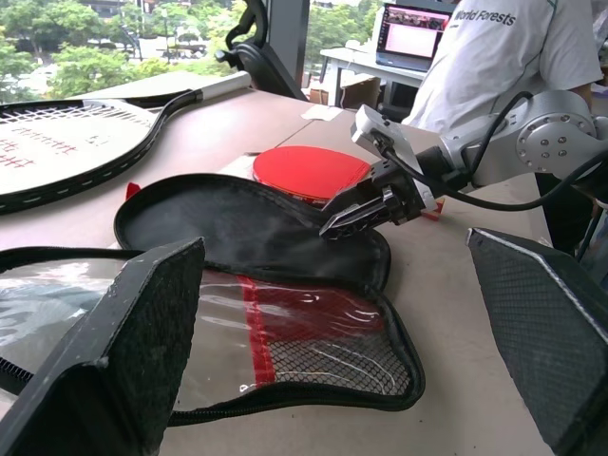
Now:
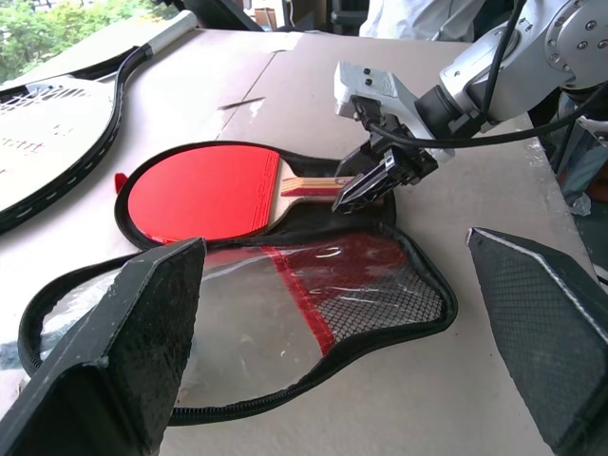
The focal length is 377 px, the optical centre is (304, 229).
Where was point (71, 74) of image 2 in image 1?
[125, 99]
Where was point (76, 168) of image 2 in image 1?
[95, 173]
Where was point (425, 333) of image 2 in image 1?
[380, 406]
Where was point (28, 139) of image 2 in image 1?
[65, 141]
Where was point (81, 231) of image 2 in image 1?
[75, 227]
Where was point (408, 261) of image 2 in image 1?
[384, 328]
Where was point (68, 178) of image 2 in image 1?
[85, 179]
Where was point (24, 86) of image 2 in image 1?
[81, 101]
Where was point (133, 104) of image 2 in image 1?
[170, 135]
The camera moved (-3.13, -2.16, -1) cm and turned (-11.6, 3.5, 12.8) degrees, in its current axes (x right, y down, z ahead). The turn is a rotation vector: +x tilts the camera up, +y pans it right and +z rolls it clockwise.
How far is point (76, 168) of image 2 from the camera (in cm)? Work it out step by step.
In image 1: (95, 173)
Lens distortion: small
Without the rotation = (95, 173) rotated by (11.6, -3.5, -12.8) degrees = (38, 144)
Shift in x = 38 - 76 = -38 px
Pixels from centre = 38 - 304 = -266 px
Depth = (focal length · move right - pixels from centre · move ahead) / shift = (377 · (-3.13) - (-266) · (-1)) / (-38) = (-1180.01 - 266) / (-38) = -1446.01 / (-38) = 38.1 cm
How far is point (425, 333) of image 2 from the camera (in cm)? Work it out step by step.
In image 1: (380, 406)
Lens distortion: small
Without the rotation = (380, 406) rotated by (11.6, -3.5, -12.8) degrees = (379, 302)
Shift in x = 379 - 425 = -46 px
Pixels from centre = 379 - 304 = 75 px
Depth = (focal length · move right - pixels from centre · move ahead) / shift = (377 · (-3.13) - 75 · (-1)) / (-46) = (-1180.01 - (-75)) / (-46) = -1105.01 / (-46) = 24.0 cm
